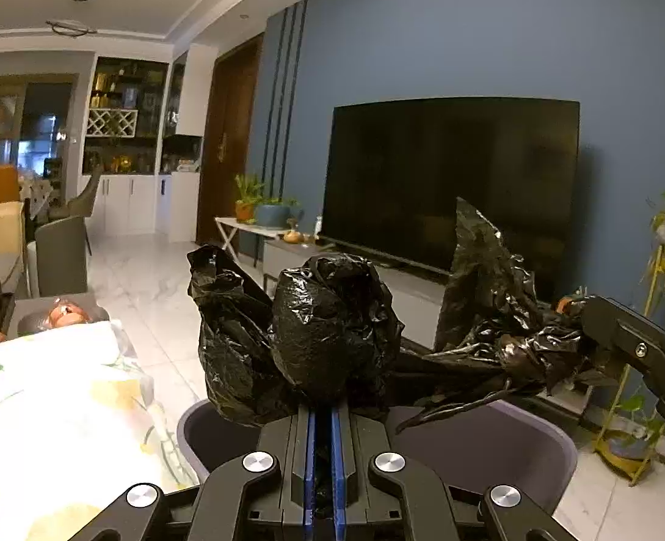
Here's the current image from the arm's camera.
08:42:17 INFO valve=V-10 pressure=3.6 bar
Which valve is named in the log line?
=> V-10
Need depth of the crumpled black trash bag near 327,332 from the camera.
=> Maybe 10.0 centimetres.
Camera-to-floral cloth near 40,399 range?
=> Estimated at 23.0 centimetres.
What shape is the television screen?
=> The television screen is rectangular.
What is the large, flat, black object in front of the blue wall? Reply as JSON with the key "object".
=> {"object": "television"}
Quick one: depth of the grey bin near 529,448?
=> That's 24.2 centimetres.
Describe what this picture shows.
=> A robot gripper holds crumpled black plastic over an open container in a living room with tiled flooring and a blue wall.
the point at 423,492 or the point at 145,142 nearer to camera
=> The point at 423,492 is closer.
